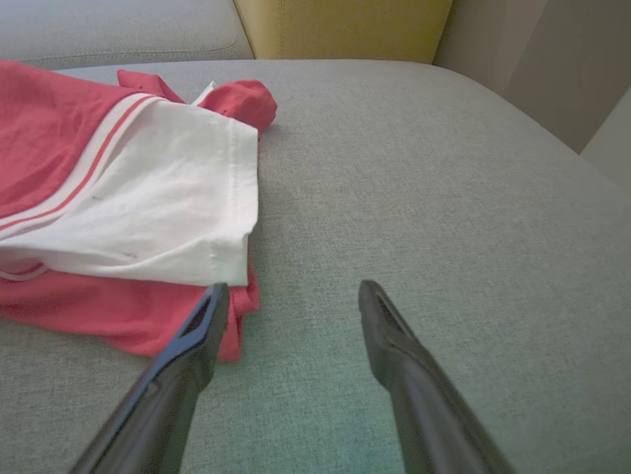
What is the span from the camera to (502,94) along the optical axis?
0.514m

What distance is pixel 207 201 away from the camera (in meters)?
0.171

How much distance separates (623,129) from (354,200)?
60.4cm

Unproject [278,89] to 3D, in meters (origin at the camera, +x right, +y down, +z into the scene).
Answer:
(-0.041, -0.159, 0.362)

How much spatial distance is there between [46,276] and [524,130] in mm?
444

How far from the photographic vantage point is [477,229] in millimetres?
249

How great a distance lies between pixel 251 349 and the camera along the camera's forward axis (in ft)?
0.529

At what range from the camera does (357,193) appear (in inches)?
9.99

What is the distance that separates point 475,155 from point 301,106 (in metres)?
0.174

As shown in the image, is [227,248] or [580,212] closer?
[227,248]

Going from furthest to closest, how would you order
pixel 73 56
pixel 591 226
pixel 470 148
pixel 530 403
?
pixel 73 56 > pixel 470 148 > pixel 591 226 > pixel 530 403

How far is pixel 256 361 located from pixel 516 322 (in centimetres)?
15.6

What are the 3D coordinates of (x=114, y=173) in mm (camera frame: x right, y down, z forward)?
(-108, -34, 168)

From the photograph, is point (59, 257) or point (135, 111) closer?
point (59, 257)

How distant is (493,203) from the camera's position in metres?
0.273

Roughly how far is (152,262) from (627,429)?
0.254 metres

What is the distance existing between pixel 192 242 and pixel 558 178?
12.99 inches

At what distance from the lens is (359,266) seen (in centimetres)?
20.7

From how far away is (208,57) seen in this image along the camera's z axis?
1.864 ft

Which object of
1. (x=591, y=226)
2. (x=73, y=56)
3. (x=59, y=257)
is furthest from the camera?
(x=73, y=56)

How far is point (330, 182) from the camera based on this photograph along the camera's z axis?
25.7 centimetres

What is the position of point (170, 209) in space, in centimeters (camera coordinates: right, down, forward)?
(-7.5, -1.4, 16.3)
